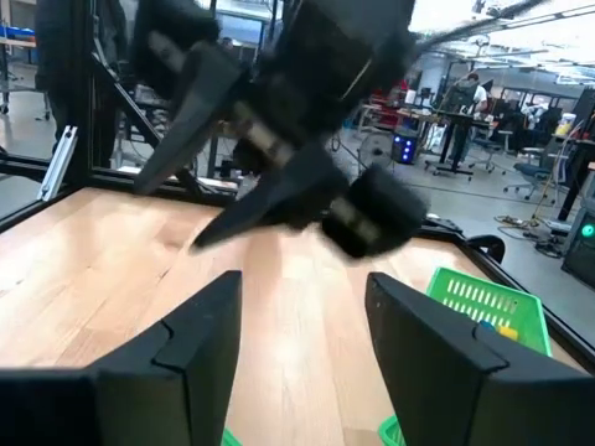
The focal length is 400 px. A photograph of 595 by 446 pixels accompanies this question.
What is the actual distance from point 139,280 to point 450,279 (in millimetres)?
373

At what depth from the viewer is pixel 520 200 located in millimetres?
4638

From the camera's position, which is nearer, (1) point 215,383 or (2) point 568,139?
(1) point 215,383

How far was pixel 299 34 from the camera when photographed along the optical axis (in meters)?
0.207

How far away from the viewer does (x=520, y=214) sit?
4.142 m

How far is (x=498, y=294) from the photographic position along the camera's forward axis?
0.483 meters

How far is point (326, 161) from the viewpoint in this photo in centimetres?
20.1

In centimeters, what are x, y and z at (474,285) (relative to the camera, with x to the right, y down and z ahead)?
(21.0, 7.5, 49.3)

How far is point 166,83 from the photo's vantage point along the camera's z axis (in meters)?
0.232

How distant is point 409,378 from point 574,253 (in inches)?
151.72

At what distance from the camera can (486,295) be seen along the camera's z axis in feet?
1.601

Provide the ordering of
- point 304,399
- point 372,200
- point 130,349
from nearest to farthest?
point 130,349 < point 372,200 < point 304,399

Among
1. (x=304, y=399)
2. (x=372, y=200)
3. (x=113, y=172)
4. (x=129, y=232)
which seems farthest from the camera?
(x=113, y=172)

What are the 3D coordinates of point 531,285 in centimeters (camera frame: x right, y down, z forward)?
(165.0, 44.4, 294.6)

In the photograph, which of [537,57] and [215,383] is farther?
[537,57]

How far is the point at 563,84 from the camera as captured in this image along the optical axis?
15.620 feet

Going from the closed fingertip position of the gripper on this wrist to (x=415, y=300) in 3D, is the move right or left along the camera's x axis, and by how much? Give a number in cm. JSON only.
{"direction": "right", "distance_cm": 2.2}

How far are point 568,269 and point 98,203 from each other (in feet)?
12.033

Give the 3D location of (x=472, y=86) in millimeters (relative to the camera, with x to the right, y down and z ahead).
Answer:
(2096, -1645, 4946)

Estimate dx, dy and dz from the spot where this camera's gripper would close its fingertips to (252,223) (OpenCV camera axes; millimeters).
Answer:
(-24, -18, 74)

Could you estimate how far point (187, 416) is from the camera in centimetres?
6.0

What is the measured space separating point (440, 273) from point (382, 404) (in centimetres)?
20.7

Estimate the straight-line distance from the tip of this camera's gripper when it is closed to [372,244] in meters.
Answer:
0.126

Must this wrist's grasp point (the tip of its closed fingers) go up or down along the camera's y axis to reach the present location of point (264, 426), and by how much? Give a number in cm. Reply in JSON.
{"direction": "down", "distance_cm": 13.3}

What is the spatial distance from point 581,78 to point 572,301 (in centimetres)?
314.8

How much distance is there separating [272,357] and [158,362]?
33.1 cm

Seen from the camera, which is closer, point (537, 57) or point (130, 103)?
point (130, 103)
